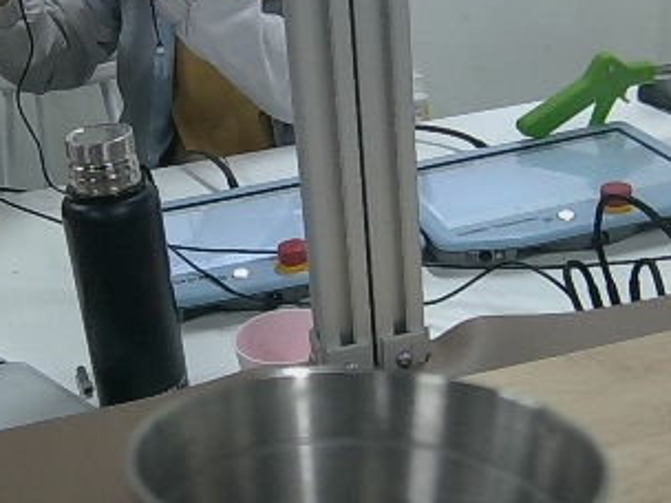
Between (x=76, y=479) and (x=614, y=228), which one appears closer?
(x=76, y=479)

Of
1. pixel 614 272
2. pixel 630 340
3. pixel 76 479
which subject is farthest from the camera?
pixel 614 272

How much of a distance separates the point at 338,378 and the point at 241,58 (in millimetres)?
974

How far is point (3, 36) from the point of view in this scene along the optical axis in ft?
4.32

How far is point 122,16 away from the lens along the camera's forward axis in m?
1.49

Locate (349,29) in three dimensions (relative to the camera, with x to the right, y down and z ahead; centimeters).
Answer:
(0.7, -11.5, 53.1)

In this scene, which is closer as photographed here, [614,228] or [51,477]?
[51,477]

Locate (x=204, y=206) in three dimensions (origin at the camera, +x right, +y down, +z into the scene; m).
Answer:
(-0.142, -0.049, 1.098)

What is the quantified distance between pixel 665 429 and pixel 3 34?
105.6 centimetres

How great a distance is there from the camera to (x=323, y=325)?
0.60 meters

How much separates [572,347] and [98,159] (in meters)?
0.33

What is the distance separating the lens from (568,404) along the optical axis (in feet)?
1.82

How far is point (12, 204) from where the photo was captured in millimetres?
1184

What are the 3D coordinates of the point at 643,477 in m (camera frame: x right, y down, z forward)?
(0.144, 0.106, 0.497)

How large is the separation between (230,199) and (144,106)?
452mm

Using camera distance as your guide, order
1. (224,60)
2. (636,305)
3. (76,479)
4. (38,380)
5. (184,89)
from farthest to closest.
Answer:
1. (184,89)
2. (224,60)
3. (38,380)
4. (636,305)
5. (76,479)

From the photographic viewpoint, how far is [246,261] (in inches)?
37.52

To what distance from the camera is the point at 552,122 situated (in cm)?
115.6

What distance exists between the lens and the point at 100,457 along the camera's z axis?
1.863 feet

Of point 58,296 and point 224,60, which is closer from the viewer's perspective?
point 58,296

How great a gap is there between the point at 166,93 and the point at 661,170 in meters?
0.73

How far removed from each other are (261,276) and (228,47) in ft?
1.30

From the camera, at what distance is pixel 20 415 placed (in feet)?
2.41
